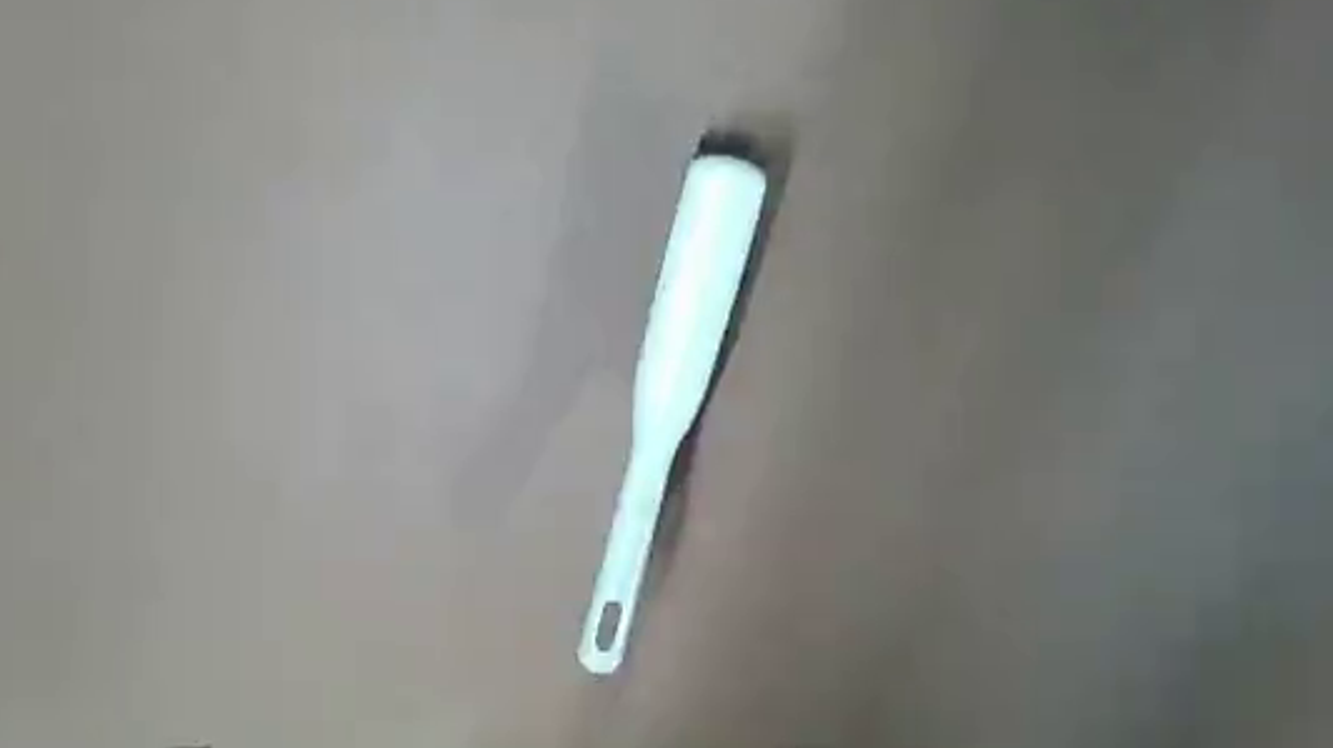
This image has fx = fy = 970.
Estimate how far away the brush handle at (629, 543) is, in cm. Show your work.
Physical size ≈ 12.3 cm
Opposite edges: (595, 674), (653, 454)
Size in the image = √((653 − 595)² + (674 − 454)²) = 228 px
Distance from the camera = focal length × physical size ÷ size in the image = 970 × 12.3 ÷ 228 = 52.3 cm
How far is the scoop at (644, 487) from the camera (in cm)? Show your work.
Physical size ≈ 27.6 cm
Opposite edges: (594, 674), (733, 157)
Size in the image = √((733 − 594)² + (674 − 157)²) = 535 px
Distance from the camera = focal length × physical size ÷ size in the image = 970 × 27.6 ÷ 535 = 50.0 cm
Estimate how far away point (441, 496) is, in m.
0.599
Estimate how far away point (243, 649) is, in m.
0.658
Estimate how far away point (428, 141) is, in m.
0.525
